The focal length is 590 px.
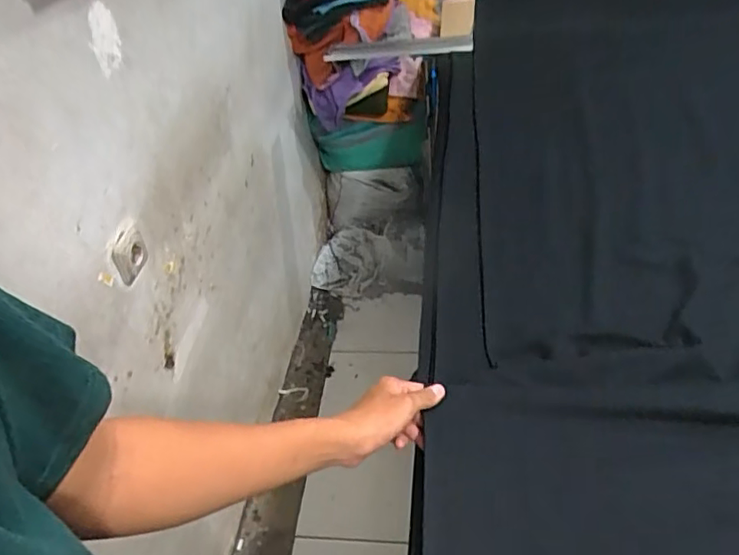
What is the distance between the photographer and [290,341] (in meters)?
1.873

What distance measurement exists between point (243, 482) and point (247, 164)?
3.258 ft

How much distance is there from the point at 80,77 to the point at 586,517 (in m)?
0.849

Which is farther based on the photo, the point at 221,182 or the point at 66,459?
the point at 221,182

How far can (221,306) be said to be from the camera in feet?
4.434

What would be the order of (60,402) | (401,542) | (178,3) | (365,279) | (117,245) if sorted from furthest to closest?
(365,279)
(401,542)
(178,3)
(117,245)
(60,402)

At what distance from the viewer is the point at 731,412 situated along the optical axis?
676 millimetres

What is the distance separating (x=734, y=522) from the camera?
1.964 ft

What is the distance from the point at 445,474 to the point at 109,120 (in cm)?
69.9

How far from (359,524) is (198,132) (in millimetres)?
1038

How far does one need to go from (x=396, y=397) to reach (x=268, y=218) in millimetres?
1041

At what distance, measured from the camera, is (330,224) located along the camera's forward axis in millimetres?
2353

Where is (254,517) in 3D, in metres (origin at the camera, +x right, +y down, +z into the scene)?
(-0.307, 0.637, 1.565)

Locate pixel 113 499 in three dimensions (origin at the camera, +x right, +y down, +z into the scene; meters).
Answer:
(-0.190, 0.164, 0.435)

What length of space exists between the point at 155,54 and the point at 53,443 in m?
0.816

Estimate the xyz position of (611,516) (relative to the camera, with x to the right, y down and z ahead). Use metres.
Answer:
(0.257, 0.254, 0.626)

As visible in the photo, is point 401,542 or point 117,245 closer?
point 117,245

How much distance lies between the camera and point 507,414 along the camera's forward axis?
0.707 metres

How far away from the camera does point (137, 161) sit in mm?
963

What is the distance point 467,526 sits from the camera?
0.631 metres

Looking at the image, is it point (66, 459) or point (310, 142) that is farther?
point (310, 142)

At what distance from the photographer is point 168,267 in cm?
111.7

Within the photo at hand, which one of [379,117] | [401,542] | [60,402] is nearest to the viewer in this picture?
[60,402]
